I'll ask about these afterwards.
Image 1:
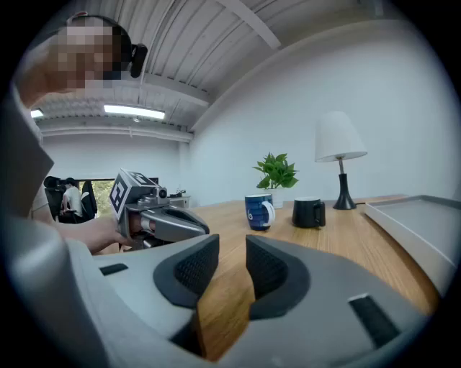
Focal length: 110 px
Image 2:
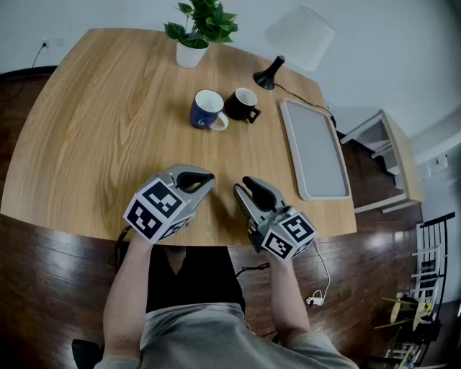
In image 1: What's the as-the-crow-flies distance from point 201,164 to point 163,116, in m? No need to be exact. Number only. 1.3
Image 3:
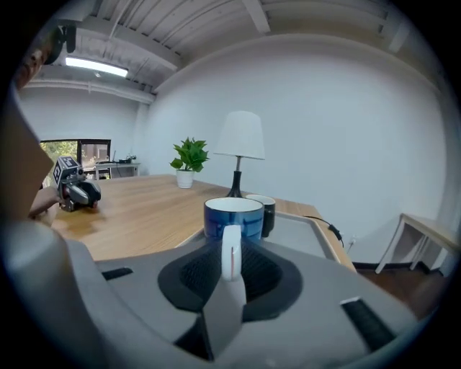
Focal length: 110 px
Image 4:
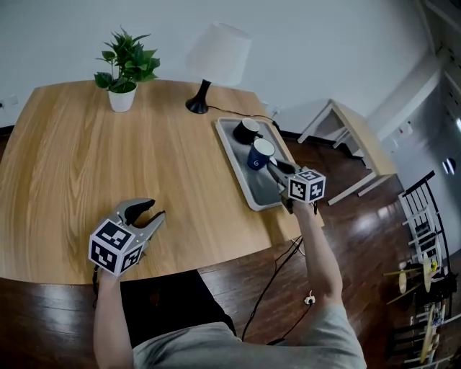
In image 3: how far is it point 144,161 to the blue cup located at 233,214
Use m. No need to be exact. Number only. 3.2
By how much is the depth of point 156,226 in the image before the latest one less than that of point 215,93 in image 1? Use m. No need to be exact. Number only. 1.6
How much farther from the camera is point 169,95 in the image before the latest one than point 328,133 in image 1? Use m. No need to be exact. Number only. 1.4
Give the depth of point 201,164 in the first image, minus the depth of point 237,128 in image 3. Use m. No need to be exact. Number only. 2.1
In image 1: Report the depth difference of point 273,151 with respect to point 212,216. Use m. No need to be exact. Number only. 0.8
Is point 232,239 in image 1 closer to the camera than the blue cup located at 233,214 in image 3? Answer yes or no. no
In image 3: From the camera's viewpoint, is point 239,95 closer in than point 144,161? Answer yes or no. yes
